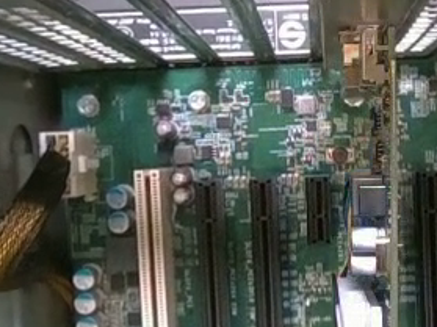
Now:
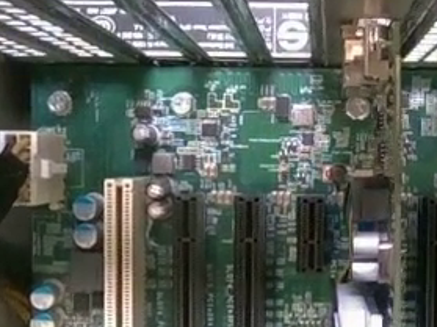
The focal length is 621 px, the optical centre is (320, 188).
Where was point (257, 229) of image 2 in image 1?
[270, 208]
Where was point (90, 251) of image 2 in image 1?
[123, 236]
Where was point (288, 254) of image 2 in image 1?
[300, 229]
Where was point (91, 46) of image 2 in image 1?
[118, 53]
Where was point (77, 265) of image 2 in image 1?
[112, 249]
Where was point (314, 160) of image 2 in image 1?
[317, 144]
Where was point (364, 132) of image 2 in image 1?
[360, 117]
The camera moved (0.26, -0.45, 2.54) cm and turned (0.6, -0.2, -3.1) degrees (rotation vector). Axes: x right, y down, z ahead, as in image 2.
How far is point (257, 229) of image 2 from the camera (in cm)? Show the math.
Same point in image 1: (270, 208)
Lens distortion: small
With the camera's turn undone = (270, 208) rotated by (-0.6, 0.2, 3.1) degrees = (271, 212)
Parallax in y = 212 - 229 = -17 px
Pixels from centre = 212 - 188 = 24 px
Depth = (focal length · move down - pixels from centre · move ahead) / parallax = (621 · (-0.45) - 24 · 2.54) / (-17) = (-279.45 - 60.96) / (-17) = -340.41 / (-17) = 20.0 cm
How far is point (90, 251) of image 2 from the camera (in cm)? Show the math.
Same point in image 1: (123, 236)
Lens distortion: small
With the camera's turn undone = (123, 236) rotated by (-0.6, 0.2, 3.1) degrees = (123, 232)
Parallax in x = 123 - 90 = 33 px
Pixels from centre = 123 - 320 = -197 px
Depth = (focal length · move right - pixels from centre · move ahead) / parallax = (621 · 0.26 - (-197) · 2.54) / 33 = (161.46 - (-500.38)) / 33 = 661.84 / 33 = 20.1 cm
